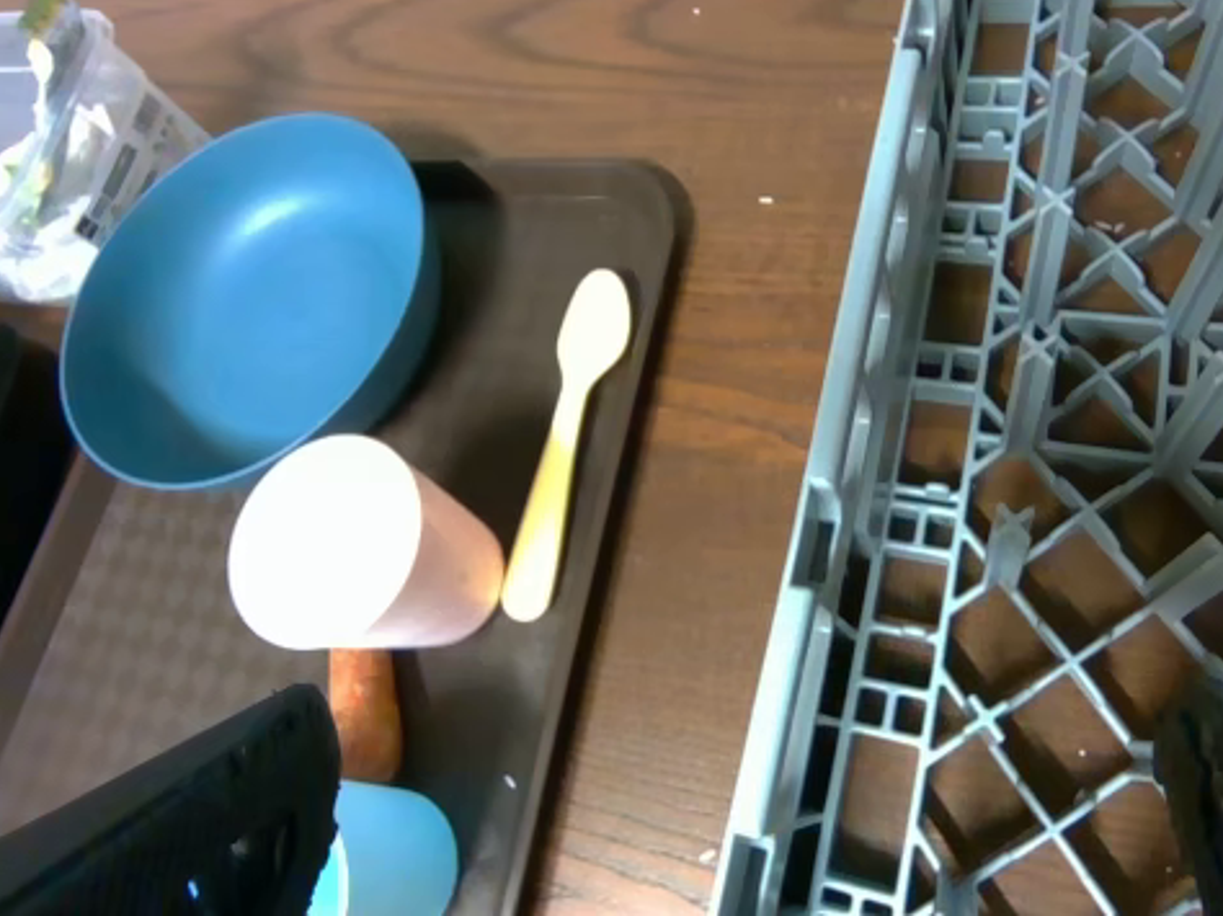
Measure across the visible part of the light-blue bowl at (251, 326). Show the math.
Actual size ≈ 19.3 cm
Opposite edges: (62, 388), (423, 224)
Size in pixels = √((423 - 62)² + (388 - 224)²) = 397 px
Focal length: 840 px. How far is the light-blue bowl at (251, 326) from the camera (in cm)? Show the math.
Distance = focal length · actual size / size in pixels = 840 · 19.3 / 397 = 40.8 cm
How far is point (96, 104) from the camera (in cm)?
42.1
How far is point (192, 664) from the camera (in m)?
0.39
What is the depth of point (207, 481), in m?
0.36
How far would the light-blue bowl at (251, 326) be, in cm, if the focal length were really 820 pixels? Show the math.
Distance = focal length · actual size / size in pixels = 820 · 19.3 / 397 = 39.9 cm
